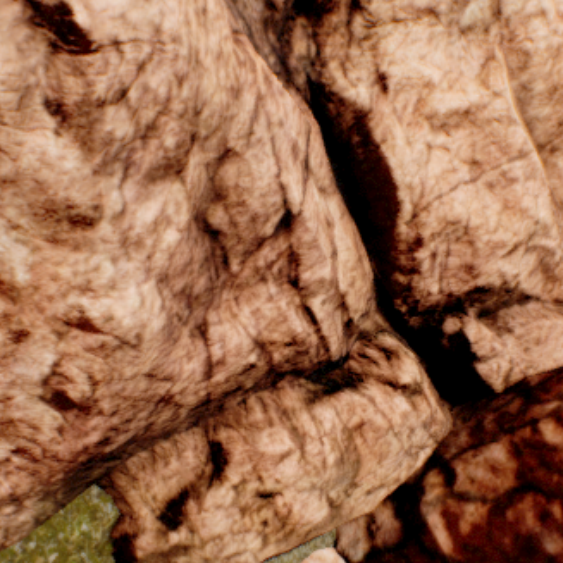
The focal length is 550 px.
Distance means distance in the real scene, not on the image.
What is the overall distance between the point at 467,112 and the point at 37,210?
10.9ft

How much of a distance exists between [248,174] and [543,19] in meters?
2.83

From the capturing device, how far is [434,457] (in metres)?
4.98

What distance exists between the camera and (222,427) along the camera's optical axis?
4600 mm

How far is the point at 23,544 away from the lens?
450 centimetres

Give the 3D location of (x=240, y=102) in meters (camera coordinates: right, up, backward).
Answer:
(-0.25, 1.10, -3.71)

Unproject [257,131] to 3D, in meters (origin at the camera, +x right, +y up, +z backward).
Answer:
(-0.15, 0.96, -3.86)

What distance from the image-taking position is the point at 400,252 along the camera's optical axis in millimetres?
4836

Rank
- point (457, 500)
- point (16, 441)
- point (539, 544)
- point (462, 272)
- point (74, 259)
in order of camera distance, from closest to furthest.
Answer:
1. point (74, 259)
2. point (539, 544)
3. point (16, 441)
4. point (457, 500)
5. point (462, 272)

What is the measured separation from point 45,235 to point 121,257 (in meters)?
0.43

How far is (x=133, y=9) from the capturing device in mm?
2992

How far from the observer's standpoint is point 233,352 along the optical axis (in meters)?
4.36

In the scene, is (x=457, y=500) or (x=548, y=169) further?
(x=548, y=169)

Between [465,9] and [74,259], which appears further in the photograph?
[465,9]

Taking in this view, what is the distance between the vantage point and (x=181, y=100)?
332 cm

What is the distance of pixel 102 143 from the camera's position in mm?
3132

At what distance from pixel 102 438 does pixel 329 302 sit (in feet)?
6.86

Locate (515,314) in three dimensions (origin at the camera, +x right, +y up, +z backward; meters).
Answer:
(2.28, -0.34, -5.26)

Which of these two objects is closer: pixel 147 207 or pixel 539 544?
pixel 147 207

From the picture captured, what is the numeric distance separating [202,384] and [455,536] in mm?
2393

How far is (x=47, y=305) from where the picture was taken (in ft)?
11.6

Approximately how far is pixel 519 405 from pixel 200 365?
291 cm

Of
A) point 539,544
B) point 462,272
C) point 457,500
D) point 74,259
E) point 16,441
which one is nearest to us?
point 74,259
